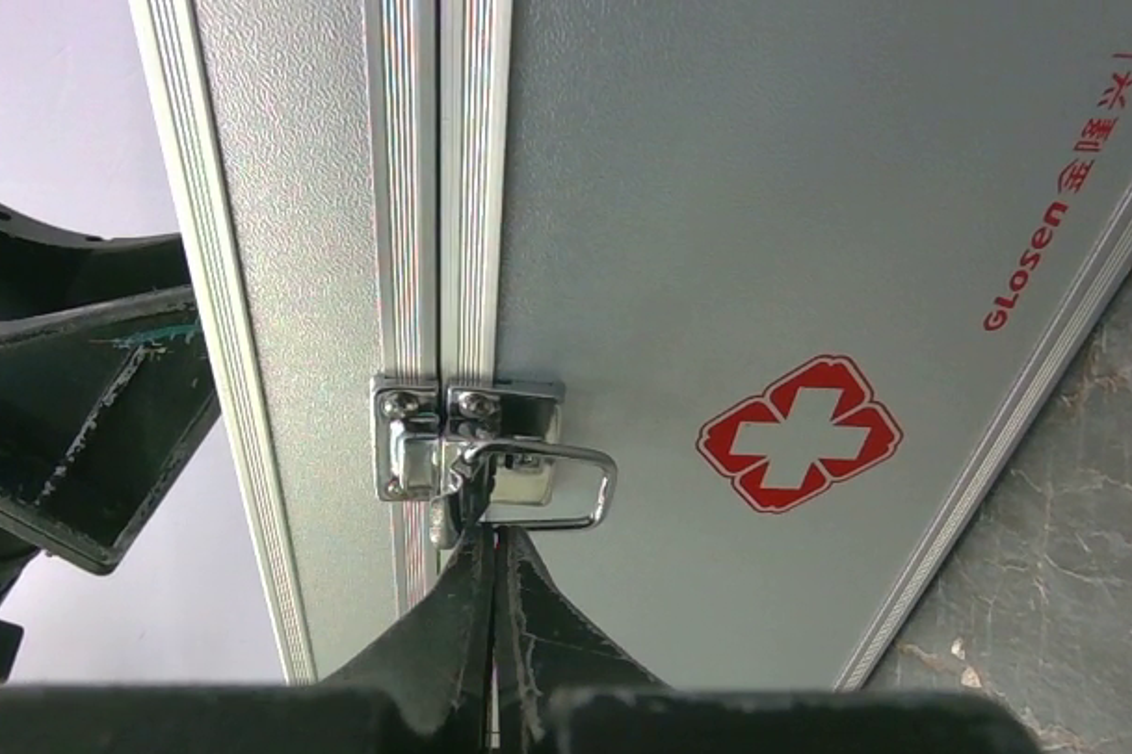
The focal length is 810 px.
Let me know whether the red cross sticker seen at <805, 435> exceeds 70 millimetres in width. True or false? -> false
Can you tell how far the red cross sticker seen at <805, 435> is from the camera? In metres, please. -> Close to 0.158 metres.
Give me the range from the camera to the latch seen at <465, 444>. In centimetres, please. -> About 14.4 centimetres from the camera.
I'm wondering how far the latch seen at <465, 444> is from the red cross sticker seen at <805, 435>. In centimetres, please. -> Around 6.8 centimetres, point to point.
